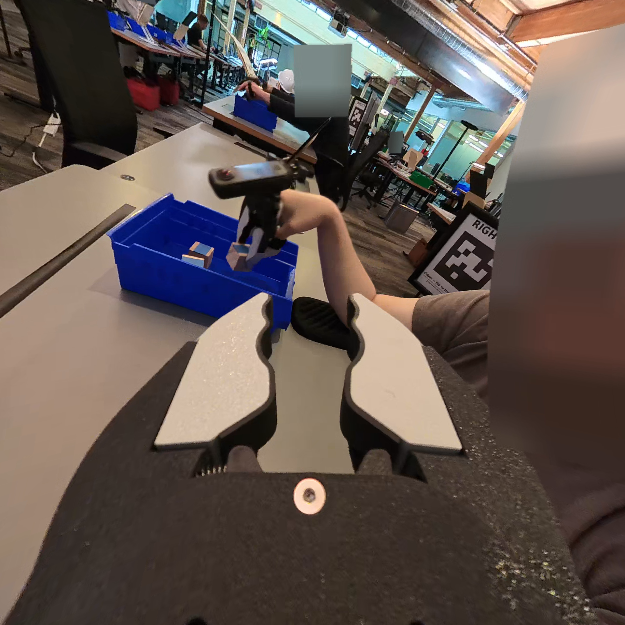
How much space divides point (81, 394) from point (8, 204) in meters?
0.427

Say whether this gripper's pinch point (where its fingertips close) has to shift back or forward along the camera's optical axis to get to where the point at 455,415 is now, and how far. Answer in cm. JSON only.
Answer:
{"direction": "back", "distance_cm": 7.5}

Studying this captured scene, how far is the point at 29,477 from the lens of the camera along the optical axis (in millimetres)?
240

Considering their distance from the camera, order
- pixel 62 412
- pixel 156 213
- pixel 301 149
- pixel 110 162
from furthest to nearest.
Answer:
pixel 110 162 > pixel 301 149 > pixel 156 213 > pixel 62 412

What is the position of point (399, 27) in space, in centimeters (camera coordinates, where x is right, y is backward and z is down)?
(149.4, -451.5, -490.7)

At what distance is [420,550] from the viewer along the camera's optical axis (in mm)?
43

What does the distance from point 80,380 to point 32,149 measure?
258.4 centimetres

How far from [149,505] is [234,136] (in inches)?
81.20

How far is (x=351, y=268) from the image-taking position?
20.03 inches

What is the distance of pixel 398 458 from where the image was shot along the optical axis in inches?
2.52

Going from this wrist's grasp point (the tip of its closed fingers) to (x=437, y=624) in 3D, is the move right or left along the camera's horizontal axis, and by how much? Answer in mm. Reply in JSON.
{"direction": "right", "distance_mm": 18}

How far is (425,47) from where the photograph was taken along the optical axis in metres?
4.723

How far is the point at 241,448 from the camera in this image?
6.0 cm

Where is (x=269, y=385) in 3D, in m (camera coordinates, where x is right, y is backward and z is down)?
(-0.013, -0.077, 0.021)

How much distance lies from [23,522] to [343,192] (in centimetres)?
230.0

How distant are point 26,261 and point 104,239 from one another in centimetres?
12.5

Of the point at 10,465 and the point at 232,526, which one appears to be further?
the point at 10,465

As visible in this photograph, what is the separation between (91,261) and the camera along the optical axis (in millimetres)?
450

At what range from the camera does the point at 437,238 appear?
331.9 centimetres

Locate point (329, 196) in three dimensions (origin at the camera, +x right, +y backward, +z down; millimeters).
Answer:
(143, -2151, -952)

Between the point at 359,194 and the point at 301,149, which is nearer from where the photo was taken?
the point at 301,149

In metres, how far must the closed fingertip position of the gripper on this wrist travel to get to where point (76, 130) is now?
1.386

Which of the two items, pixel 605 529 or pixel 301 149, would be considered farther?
pixel 301 149

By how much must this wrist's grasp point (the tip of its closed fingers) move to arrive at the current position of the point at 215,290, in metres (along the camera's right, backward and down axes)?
(-0.158, -0.282, -0.028)

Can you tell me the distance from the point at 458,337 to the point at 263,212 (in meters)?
0.373

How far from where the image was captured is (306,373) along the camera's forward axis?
1.533ft

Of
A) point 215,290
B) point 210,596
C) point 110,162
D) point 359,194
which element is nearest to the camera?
point 210,596
